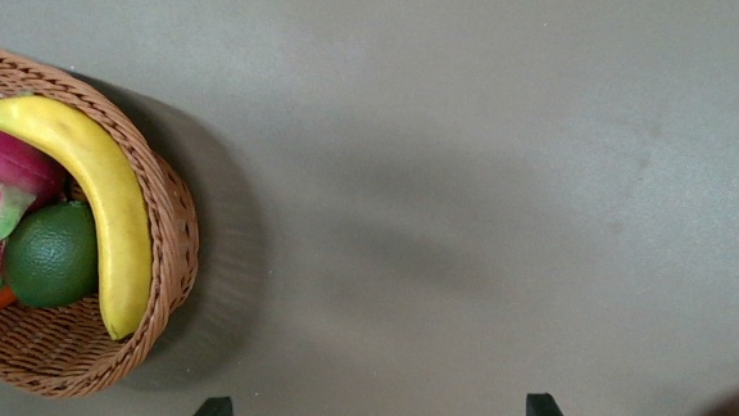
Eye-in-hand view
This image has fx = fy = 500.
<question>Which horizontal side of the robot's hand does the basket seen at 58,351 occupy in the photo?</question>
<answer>left</answer>
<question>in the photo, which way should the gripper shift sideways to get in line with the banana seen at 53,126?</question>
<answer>left</answer>
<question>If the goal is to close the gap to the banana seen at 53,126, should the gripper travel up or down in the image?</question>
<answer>up</answer>
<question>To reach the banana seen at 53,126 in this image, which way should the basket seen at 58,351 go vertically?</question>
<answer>up</answer>
